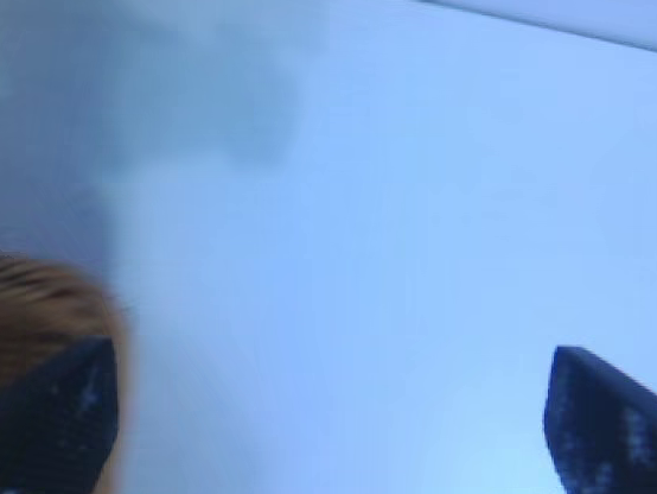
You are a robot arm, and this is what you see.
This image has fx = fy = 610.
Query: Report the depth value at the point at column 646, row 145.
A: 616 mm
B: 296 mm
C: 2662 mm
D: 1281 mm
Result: B: 296 mm
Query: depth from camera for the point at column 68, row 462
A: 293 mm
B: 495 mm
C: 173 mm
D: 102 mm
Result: D: 102 mm
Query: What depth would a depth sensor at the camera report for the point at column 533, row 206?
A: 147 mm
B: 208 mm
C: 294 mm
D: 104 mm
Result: C: 294 mm
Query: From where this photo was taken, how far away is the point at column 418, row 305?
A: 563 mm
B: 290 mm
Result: B: 290 mm
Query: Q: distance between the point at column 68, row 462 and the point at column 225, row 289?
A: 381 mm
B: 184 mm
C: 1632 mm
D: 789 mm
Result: B: 184 mm
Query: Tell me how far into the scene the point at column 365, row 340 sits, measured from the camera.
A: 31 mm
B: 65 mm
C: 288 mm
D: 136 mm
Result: C: 288 mm
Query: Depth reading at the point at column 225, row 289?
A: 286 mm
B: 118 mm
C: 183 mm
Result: A: 286 mm
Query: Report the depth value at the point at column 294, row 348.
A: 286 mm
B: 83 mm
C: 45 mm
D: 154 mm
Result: A: 286 mm
